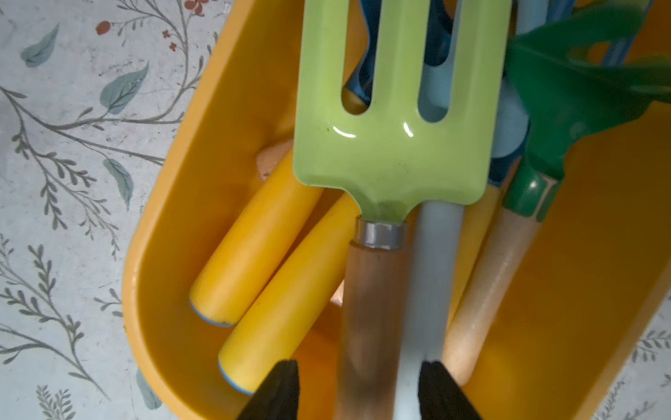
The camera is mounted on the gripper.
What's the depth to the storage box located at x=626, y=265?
It's 106 mm away.
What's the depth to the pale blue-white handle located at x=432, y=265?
It's 117 mm away.
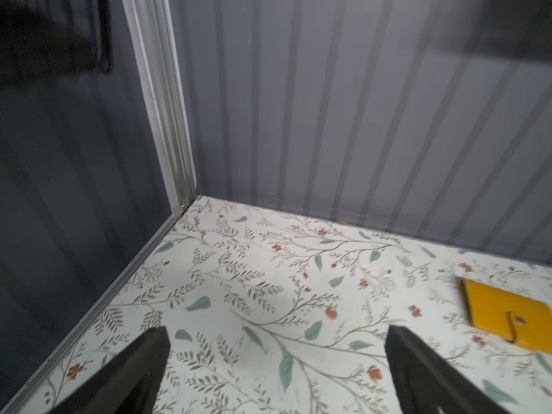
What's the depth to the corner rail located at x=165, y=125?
It's 412 mm away.
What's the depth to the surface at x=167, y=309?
It's 294 mm away.
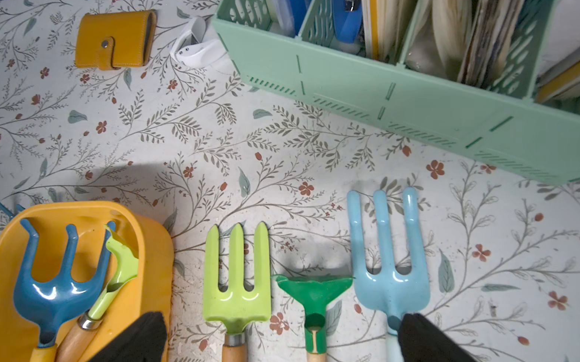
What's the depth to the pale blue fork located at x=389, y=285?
It's 230 mm away.
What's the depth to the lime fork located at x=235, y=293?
It's 252 mm away.
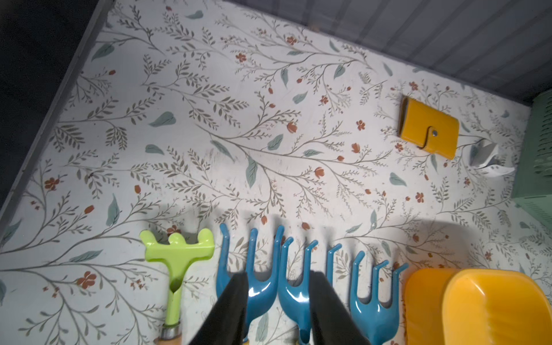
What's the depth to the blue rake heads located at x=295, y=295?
It's 234 mm away.
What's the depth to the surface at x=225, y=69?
It's 287 mm away.
